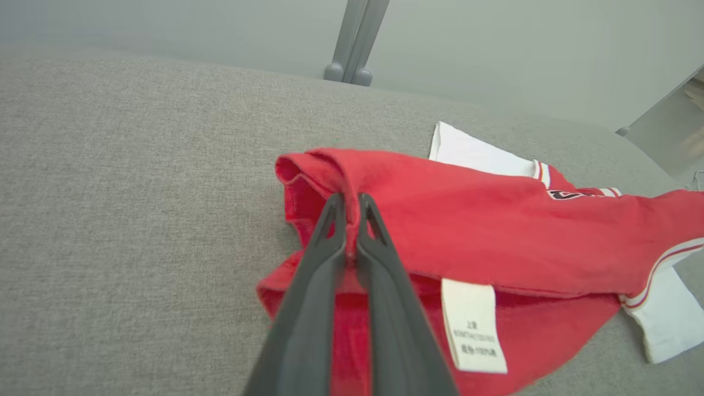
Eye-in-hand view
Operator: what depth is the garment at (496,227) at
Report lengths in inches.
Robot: roughly 7.4in
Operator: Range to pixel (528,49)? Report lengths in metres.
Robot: roughly 0.645m
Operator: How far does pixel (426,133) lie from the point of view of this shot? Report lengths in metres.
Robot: roughly 0.304m
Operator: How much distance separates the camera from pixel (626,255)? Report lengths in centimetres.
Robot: roughly 22.6cm
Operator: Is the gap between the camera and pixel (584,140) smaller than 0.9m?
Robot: yep
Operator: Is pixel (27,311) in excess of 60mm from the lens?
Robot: yep
